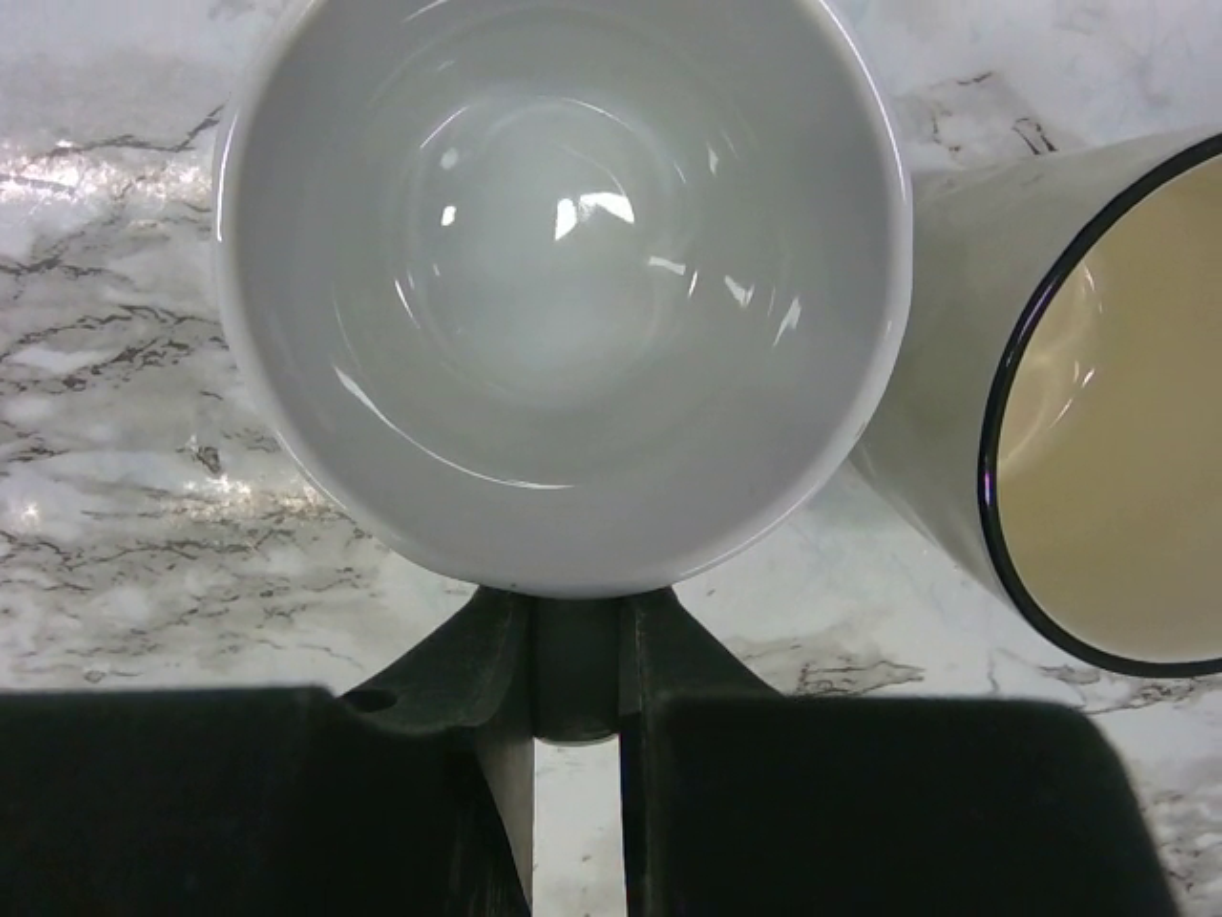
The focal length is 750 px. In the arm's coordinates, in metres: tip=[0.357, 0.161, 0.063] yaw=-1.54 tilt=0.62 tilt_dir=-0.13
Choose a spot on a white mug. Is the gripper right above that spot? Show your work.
White mug: at (566, 262)
Going straight down, the gripper lands at: (585, 561)
Error right in the image ≈ 0.000 m
Error up in the image ≈ 0.057 m
Image right, in the arm's axes = (cos(yaw), sin(yaw)) = (cos(-1.54), sin(-1.54)) = (0.031, -1.000)
Image up, in the arm's axes = (-sin(yaw), cos(yaw)) = (1.000, 0.031)
Move = error right * image right + error up * image up = 0.000 * (0.031, -1.000) + 0.057 * (1.000, 0.031) = (0.057, 0.002) m
Target = tip + move = (0.357, 0.161) + (0.057, 0.002) = (0.414, 0.163) m
Length of the move = sqrt(0.057^2 + 0.002^2) = 0.057 m
Lined up (within 0.02 m)? 0.057 >= 0.02, so no
